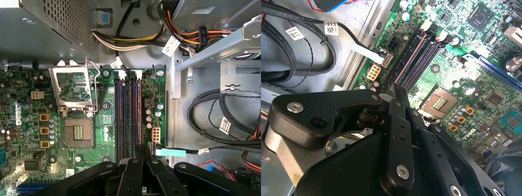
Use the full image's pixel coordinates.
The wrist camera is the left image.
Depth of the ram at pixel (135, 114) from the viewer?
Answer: ~21.0 centimetres
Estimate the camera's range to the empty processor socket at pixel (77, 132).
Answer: ~21.9 centimetres
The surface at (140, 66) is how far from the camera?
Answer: ~22.3 centimetres
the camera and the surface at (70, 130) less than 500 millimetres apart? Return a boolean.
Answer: true
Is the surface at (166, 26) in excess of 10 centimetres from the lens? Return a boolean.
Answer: true
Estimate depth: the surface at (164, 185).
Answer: ~8.3 centimetres
